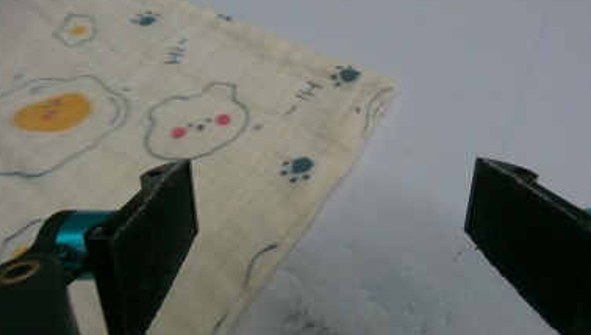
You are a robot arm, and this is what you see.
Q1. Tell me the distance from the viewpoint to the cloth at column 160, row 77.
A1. About 8 in.

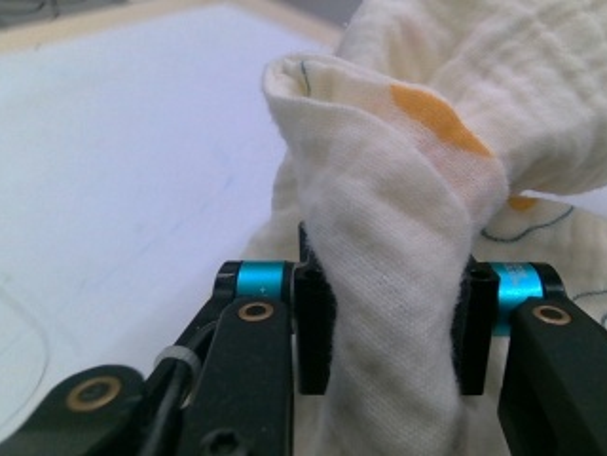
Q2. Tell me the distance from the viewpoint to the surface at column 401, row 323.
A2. About 3 in.

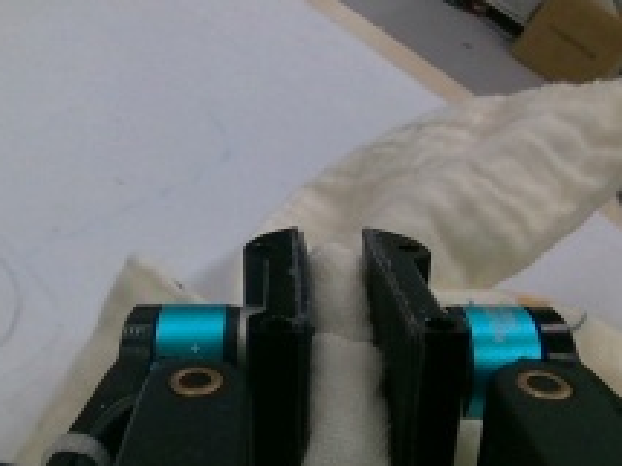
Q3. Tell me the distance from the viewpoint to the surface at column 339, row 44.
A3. About 17 in.

